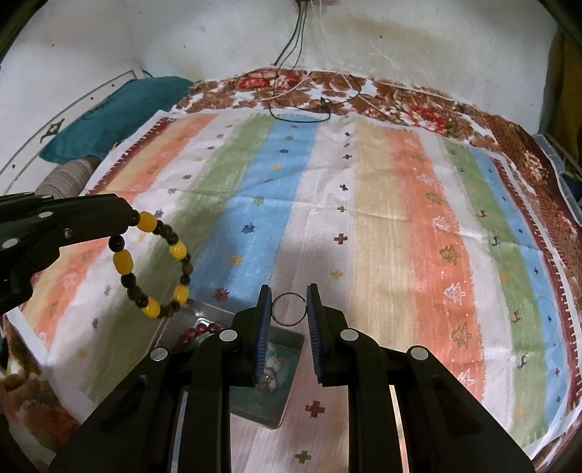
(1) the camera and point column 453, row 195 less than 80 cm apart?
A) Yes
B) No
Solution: A) Yes
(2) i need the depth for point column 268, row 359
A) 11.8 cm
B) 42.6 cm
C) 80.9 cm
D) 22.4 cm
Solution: D) 22.4 cm
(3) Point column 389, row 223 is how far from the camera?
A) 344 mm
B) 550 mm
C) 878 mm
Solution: A) 344 mm
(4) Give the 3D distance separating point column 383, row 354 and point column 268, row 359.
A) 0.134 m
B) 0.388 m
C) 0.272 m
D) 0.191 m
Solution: D) 0.191 m
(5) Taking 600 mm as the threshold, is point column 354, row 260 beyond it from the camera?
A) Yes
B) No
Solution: B) No
